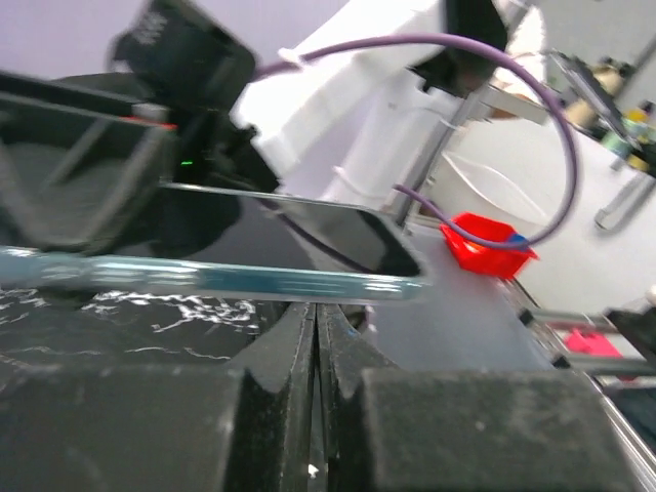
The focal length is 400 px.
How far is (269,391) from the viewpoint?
5.7cm

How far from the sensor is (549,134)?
7.983ft

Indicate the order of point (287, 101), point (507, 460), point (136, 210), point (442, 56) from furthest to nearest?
point (442, 56), point (287, 101), point (136, 210), point (507, 460)

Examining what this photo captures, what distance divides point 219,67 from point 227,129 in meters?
0.049

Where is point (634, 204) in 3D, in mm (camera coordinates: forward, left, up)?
(1994, -1583, 226)

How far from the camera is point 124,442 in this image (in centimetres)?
3.0

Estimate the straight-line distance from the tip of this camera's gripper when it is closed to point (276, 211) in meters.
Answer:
0.040

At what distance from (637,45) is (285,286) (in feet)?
10.124

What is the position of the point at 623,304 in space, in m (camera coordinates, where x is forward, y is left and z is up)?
(1.951, -1.492, -0.274)

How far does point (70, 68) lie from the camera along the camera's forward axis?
551mm

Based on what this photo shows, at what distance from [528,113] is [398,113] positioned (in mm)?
537

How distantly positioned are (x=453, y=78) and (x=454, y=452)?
379mm

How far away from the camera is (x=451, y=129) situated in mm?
733

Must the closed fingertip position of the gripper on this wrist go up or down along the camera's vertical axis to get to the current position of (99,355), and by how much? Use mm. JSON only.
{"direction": "down", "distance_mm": 90}

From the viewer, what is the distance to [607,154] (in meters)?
2.142

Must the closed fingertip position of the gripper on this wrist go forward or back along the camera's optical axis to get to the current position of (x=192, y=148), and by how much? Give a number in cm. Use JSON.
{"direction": "forward", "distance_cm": 12.1}

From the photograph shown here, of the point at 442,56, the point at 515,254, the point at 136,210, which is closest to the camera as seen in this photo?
the point at 136,210

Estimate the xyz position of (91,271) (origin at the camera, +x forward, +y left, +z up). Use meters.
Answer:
(0.109, 0.062, -0.006)

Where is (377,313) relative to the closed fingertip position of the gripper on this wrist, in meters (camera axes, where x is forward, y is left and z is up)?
(0.482, -0.092, -0.082)

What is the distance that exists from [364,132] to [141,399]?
1.347 feet

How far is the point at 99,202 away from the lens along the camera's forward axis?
12.4cm

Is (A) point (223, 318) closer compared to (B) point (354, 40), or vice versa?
(B) point (354, 40)

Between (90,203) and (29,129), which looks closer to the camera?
(90,203)

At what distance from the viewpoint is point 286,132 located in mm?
297

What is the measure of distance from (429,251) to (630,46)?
246.5 centimetres

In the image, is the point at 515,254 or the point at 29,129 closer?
the point at 29,129

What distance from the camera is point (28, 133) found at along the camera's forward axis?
153 mm
